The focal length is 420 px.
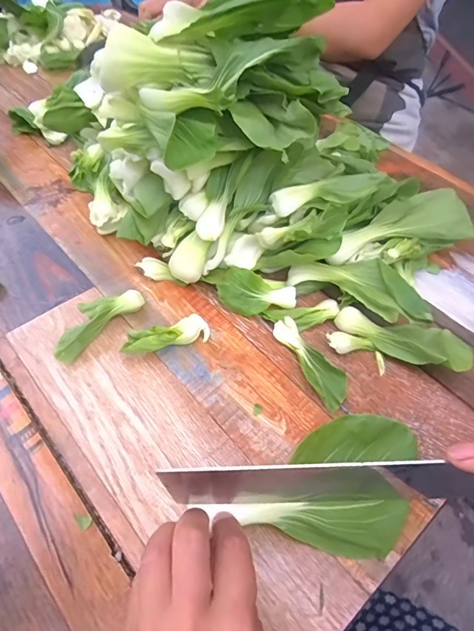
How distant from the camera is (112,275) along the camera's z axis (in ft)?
1.476

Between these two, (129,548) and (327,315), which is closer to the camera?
(129,548)

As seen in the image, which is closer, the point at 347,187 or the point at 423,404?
the point at 423,404

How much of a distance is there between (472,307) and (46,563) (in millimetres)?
445

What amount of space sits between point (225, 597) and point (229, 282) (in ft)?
0.880

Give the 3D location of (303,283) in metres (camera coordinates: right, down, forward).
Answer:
(0.067, -0.032, 0.426)

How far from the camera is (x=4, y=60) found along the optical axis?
2.567ft

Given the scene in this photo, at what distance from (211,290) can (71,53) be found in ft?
2.016

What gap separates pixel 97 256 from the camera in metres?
0.469

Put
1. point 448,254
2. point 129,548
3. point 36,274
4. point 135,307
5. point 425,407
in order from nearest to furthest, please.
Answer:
point 129,548 < point 425,407 < point 135,307 < point 36,274 < point 448,254

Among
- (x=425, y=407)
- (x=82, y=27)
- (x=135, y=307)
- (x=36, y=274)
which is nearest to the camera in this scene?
(x=425, y=407)

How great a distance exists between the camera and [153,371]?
0.379 metres

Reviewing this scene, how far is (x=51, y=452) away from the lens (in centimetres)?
33.1

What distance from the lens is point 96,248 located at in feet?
1.562

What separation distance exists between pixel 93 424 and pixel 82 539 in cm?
8.5

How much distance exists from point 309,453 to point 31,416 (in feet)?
0.747

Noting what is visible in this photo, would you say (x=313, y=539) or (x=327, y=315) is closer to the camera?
(x=313, y=539)

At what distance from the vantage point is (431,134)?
8.225 ft

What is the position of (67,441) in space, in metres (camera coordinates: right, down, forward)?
(-0.135, 0.101, 0.337)

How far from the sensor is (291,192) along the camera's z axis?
40.6 centimetres

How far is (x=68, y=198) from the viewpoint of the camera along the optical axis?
531mm

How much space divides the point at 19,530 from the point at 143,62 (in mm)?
390

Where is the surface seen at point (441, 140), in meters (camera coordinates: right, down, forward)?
(1.214, -1.040, 2.506)
